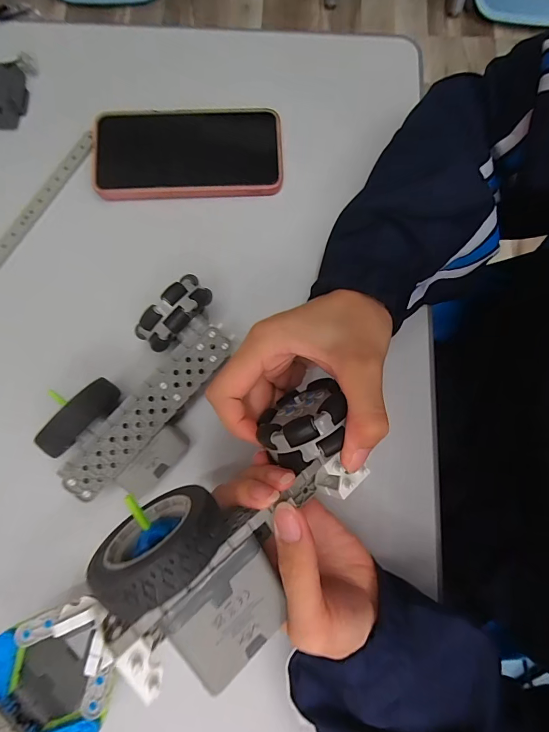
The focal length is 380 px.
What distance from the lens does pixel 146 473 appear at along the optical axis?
0.276 metres

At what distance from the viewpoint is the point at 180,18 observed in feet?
3.841

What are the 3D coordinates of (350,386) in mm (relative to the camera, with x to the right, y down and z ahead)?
(39, 10, 196)

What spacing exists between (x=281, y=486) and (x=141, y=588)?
0.077 meters

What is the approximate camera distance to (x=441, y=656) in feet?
0.725

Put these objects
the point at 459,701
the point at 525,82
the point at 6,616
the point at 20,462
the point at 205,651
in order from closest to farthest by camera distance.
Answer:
the point at 205,651 → the point at 459,701 → the point at 525,82 → the point at 6,616 → the point at 20,462

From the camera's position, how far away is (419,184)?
265 millimetres

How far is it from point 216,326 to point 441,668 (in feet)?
0.834

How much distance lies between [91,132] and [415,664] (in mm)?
469

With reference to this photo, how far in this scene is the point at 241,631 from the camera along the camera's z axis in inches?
7.18

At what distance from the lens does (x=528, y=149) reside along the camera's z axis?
25.8cm

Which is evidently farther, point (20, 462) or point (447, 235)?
point (20, 462)

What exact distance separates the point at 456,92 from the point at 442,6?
119.2 cm

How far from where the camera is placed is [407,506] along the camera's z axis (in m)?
0.295

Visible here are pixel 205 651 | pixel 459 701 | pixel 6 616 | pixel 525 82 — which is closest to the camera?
pixel 205 651

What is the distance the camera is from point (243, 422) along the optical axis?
0.221 m

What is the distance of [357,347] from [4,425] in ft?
1.031

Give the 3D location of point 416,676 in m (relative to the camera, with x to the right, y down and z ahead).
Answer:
(0.078, 0.170, 0.209)

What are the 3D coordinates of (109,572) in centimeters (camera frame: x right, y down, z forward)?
(-6.7, 8.4, 15.4)

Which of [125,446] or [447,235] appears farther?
[125,446]

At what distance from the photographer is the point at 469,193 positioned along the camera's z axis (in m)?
0.260

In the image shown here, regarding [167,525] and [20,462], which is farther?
[20,462]
